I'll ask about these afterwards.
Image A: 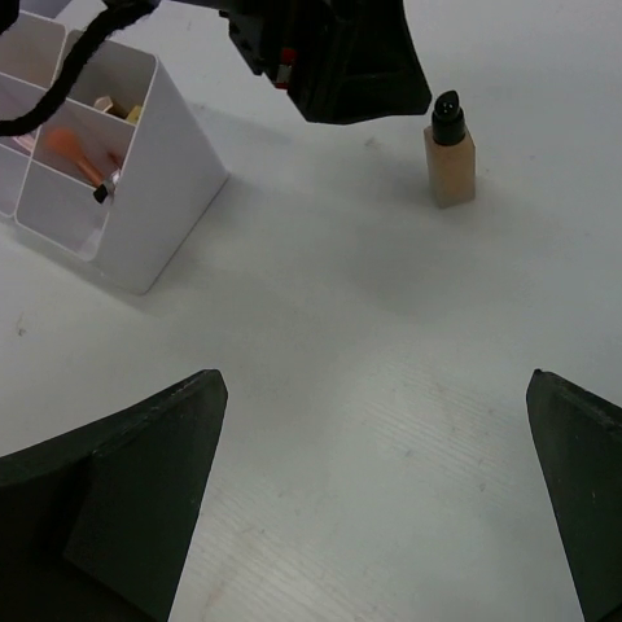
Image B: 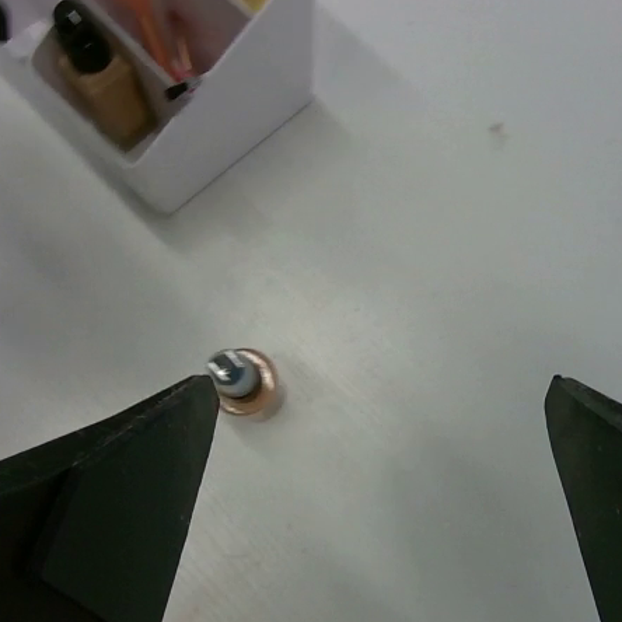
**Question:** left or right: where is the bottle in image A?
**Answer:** right

